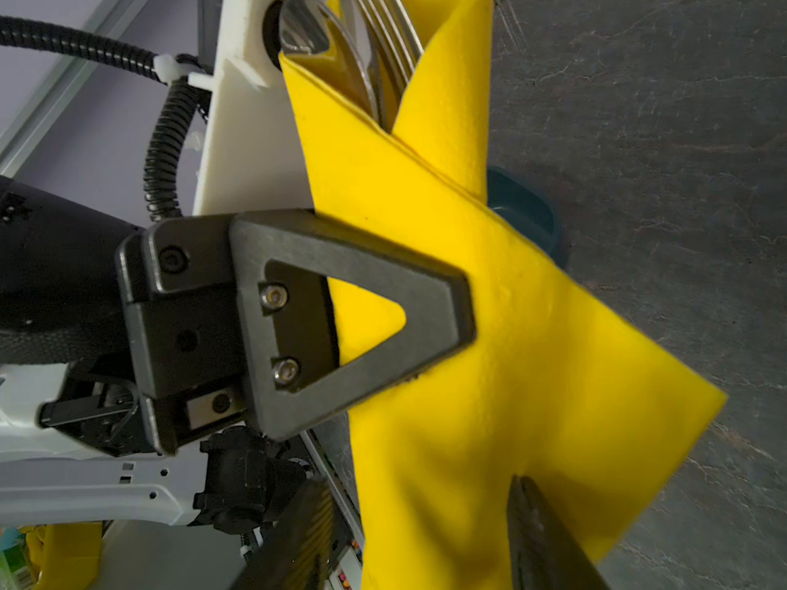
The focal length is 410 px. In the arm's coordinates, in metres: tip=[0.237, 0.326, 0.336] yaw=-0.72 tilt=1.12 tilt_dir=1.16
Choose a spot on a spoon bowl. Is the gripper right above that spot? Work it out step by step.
Spoon bowl: pixel (306, 26)
Where the gripper would land: (440, 503)
Error right in the image ≈ -0.001 m
Error up in the image ≈ 0.107 m
Image right, in the arm's axes = (cos(yaw), sin(yaw)) = (cos(-0.72), sin(-0.72)) = (0.752, -0.659)
Image up, in the arm's axes = (-sin(yaw), cos(yaw)) = (0.659, 0.752)
Move = error right × image right + error up × image up = -0.001 × (0.752, -0.659) + 0.107 × (0.659, 0.752) = (0.070, 0.081) m
New position = tip + move = (0.237, 0.326) + (0.070, 0.081) = (0.307, 0.407) m
Distance to move = √(0.070² + 0.081²) = 0.107 m
Lined up (within 0.02 m)? 0.107 ≥ 0.02, so no
